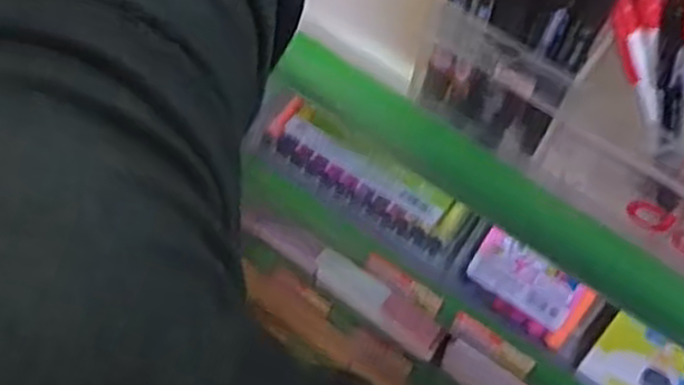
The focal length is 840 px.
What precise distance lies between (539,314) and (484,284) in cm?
4.6

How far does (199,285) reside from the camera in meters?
0.229

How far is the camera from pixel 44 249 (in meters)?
0.196

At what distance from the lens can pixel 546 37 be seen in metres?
0.409

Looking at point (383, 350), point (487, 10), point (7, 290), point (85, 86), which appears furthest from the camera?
point (383, 350)

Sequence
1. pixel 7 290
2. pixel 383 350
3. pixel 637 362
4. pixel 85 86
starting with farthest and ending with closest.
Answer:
pixel 383 350 > pixel 637 362 > pixel 85 86 > pixel 7 290

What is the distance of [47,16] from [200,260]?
0.076m

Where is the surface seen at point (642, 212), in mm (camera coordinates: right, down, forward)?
(155, 10, 437)

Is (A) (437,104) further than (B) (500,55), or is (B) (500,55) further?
(A) (437,104)

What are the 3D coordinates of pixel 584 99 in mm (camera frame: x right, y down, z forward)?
(136, -52, 475)

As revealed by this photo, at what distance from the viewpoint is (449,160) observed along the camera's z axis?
0.536 meters

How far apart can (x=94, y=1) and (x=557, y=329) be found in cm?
49.3

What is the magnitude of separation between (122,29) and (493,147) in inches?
11.68

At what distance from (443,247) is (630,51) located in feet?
0.945

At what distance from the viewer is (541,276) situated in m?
0.624

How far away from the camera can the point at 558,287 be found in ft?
2.038

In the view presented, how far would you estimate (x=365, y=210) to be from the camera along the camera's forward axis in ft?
2.231

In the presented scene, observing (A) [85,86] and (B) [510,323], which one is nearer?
(A) [85,86]

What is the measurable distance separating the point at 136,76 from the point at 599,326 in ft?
1.612

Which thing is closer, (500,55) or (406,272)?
(500,55)

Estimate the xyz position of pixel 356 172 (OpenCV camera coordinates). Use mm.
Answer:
(12, -16, 684)

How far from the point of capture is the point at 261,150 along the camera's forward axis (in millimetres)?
705

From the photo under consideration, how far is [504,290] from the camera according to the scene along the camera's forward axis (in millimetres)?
636
